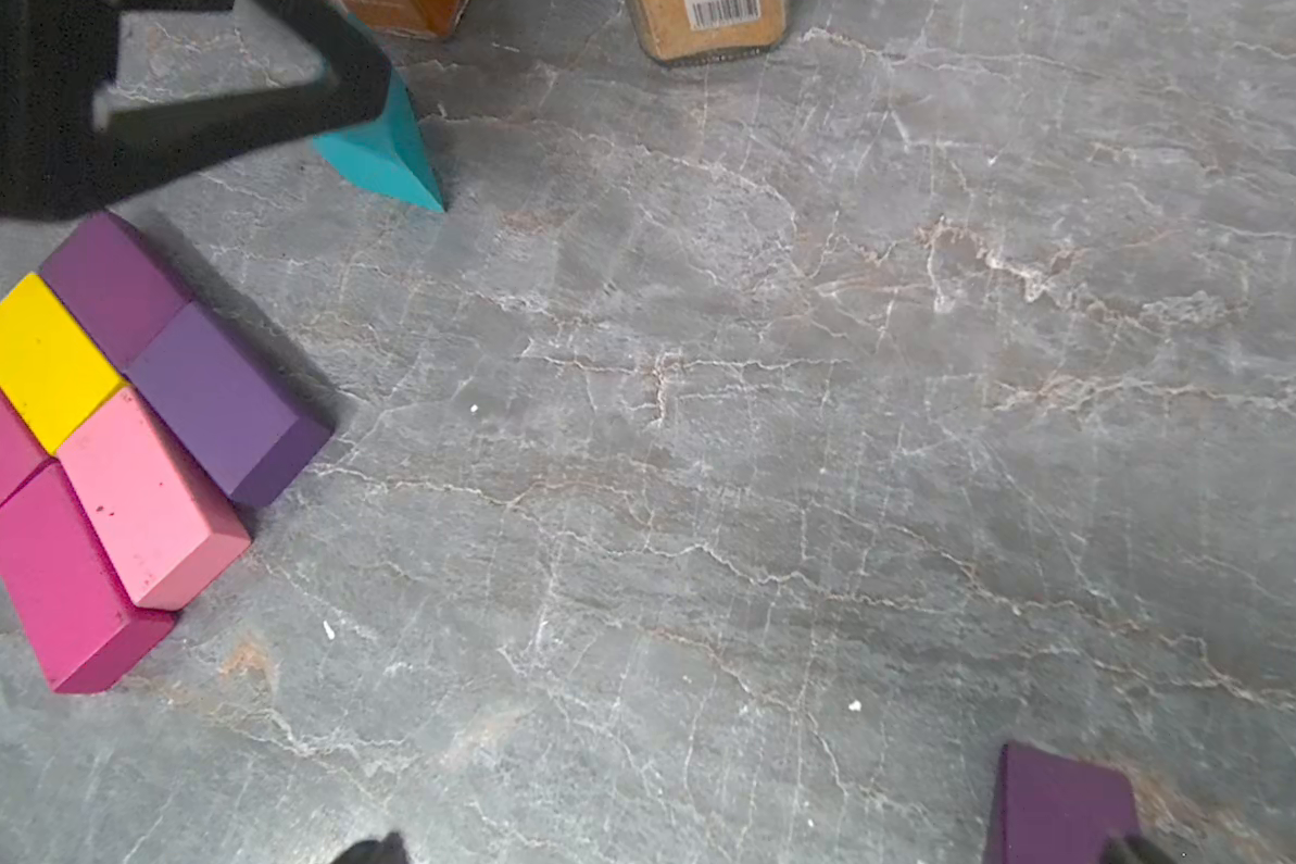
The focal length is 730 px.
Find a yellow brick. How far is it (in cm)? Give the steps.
Position in the image: (38, 355)
Edges: (4, 393), (82, 330)
Span in the image = √((82 − 4)² + (393 − 330)²) = 100 px
Physical span ≈ 3.1 cm
Depth = focal length × physical span ÷ span in the image = 730 × 3.1 ÷ 100 = 22.6 cm
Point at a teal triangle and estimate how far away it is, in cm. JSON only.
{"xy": [378, 151], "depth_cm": 22.5}
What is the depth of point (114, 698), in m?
0.215
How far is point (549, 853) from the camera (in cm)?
18.4
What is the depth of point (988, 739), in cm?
17.8
